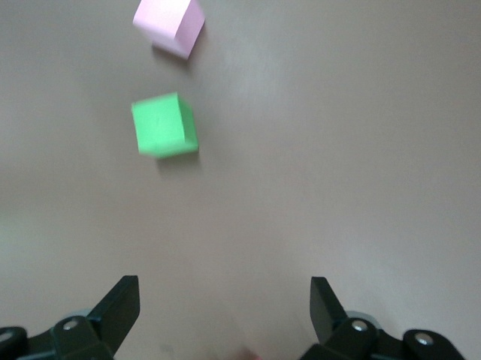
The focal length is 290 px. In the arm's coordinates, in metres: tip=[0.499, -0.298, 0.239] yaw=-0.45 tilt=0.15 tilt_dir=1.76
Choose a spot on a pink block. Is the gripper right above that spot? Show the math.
Pink block: at (170, 22)
Where the gripper would land: (251, 232)
Gap right in the image: about -0.093 m
Gap up in the image: about 0.271 m
Image right, in the arm's axes = (cos(yaw), sin(yaw)) = (cos(-0.45), sin(-0.45)) = (0.900, -0.435)
Image up, in the arm's axes = (-sin(yaw), cos(yaw)) = (0.435, 0.900)
Move = gap right * image right + gap up * image up = -0.093 * (0.900, -0.435) + 0.271 * (0.435, 0.900) = (0.034, 0.284) m
Target = tip + move = (0.499, -0.298) + (0.034, 0.284) = (0.533, -0.014) m
Length of the move = sqrt(0.034^2 + 0.284^2) = 0.286 m
Lined up (within 0.02 m)? 0.286 >= 0.02, so no
